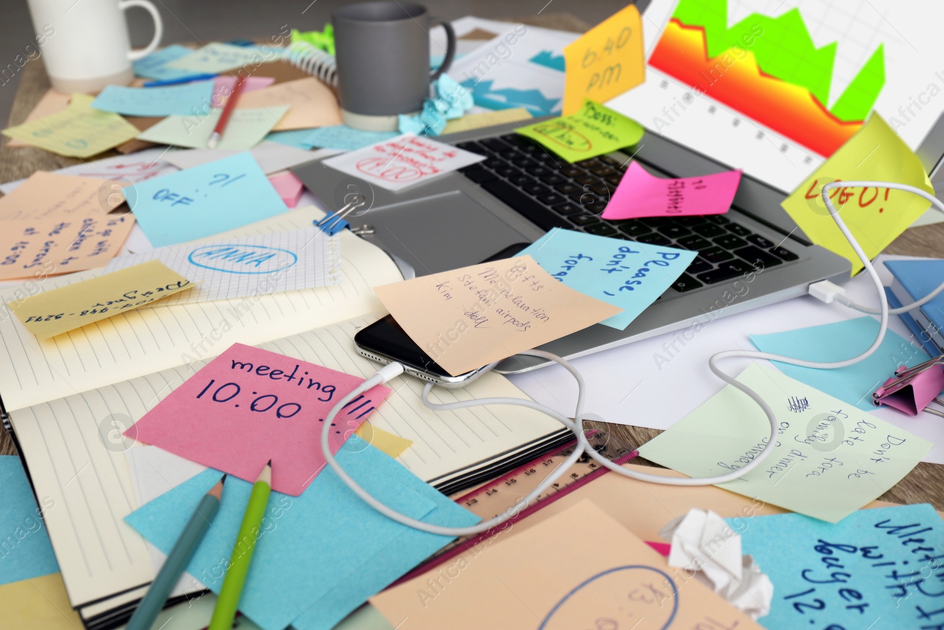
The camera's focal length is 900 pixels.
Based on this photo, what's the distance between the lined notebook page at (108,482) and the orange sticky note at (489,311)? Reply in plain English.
It's about 16.2 centimeters.
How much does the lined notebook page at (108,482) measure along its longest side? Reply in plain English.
Looks like 18.0 centimeters.
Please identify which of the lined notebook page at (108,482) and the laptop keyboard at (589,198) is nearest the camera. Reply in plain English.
The lined notebook page is nearer.
